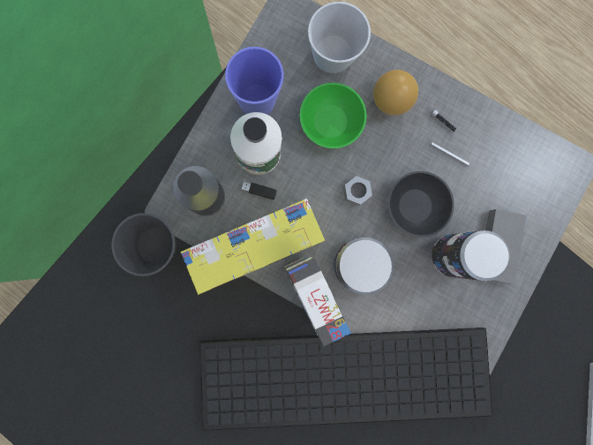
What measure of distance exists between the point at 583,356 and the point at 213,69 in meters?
1.096

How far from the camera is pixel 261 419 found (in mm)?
708

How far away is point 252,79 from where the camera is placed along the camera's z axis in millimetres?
737

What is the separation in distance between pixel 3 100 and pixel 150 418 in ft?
1.746

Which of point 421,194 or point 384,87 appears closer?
point 384,87

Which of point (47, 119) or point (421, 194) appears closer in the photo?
point (421, 194)

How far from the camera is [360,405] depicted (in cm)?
71.9

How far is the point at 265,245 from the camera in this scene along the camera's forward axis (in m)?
0.674

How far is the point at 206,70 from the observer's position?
4.283ft

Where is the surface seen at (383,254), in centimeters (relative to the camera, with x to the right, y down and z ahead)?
(12.8, 4.8, 71.5)

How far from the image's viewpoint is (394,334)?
2.391 ft

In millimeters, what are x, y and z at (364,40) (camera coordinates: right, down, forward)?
(100, -267, 707)

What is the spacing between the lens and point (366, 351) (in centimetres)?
72.2

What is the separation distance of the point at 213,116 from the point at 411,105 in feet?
0.995

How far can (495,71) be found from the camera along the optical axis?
1.682 m

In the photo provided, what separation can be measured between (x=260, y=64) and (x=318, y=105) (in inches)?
4.55
